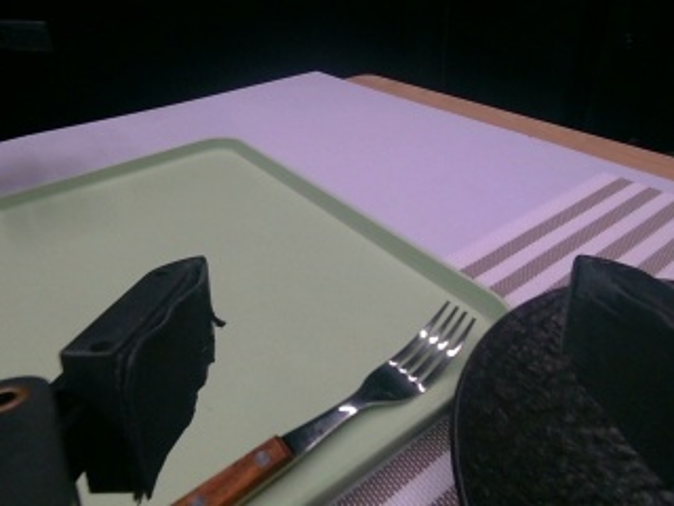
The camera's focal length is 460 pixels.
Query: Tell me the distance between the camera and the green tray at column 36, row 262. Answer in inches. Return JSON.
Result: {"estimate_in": 12.6}
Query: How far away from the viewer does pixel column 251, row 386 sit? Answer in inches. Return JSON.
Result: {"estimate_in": 8.7}
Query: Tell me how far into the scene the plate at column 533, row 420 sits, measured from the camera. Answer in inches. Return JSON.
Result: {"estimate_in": 7.1}
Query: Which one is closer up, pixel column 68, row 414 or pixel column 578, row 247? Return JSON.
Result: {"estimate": "pixel column 68, row 414"}
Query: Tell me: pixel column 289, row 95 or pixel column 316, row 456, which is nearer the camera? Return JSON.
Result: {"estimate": "pixel column 316, row 456"}
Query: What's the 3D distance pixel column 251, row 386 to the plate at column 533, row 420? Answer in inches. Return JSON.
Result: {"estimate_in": 5.0}
